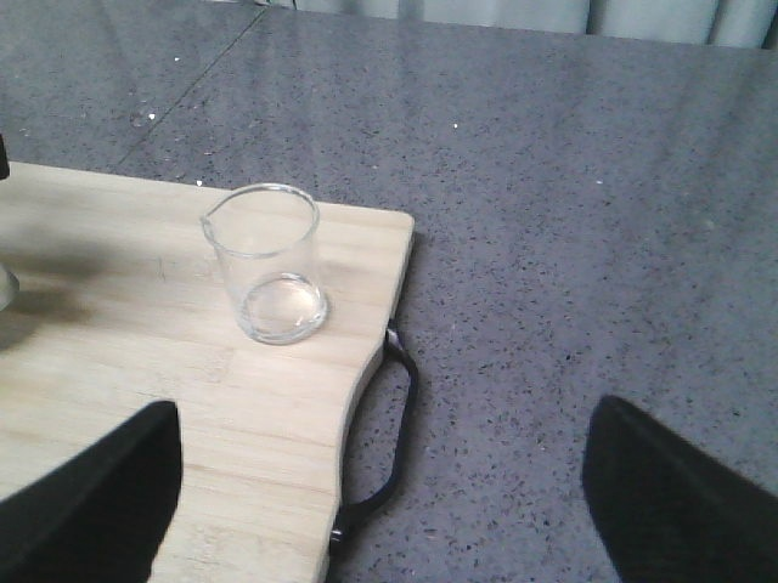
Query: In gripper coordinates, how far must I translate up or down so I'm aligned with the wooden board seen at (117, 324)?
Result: down: 5.0 cm
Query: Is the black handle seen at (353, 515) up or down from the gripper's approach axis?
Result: down
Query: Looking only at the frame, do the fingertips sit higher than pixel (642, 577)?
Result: yes
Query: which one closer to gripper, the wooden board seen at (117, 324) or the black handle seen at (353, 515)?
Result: black handle
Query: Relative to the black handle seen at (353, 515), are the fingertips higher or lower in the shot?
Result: higher
